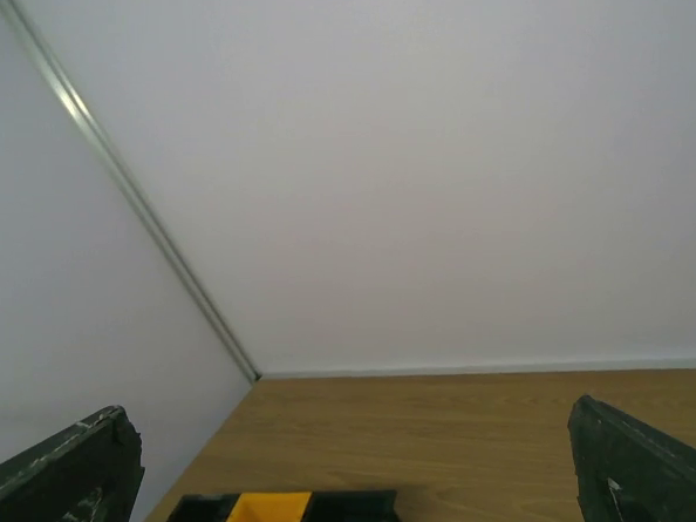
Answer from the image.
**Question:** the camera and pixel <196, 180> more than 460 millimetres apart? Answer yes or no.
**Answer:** Yes

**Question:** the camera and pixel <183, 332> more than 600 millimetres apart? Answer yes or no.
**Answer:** Yes

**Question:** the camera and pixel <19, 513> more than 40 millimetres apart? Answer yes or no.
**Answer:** Yes

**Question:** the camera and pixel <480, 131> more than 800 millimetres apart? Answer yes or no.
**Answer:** No

